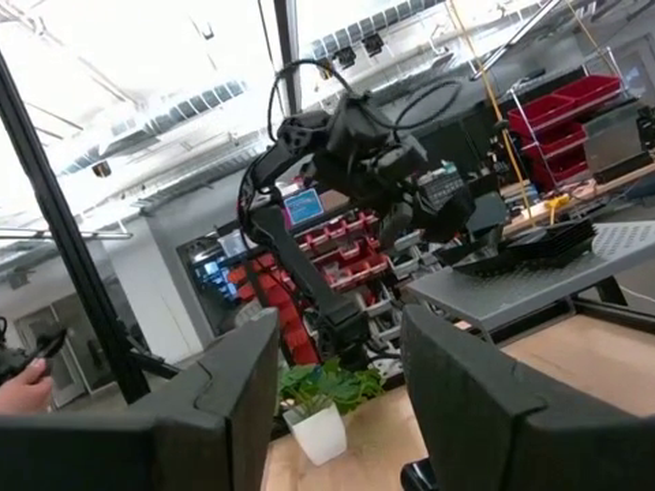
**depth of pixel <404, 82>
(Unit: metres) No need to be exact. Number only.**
4.7

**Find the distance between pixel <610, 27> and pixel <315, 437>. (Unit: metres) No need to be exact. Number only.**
5.4

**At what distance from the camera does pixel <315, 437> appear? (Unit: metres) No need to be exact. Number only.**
0.6

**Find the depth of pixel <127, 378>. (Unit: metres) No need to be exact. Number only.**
0.7

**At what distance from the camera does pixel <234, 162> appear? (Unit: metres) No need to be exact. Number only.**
4.9

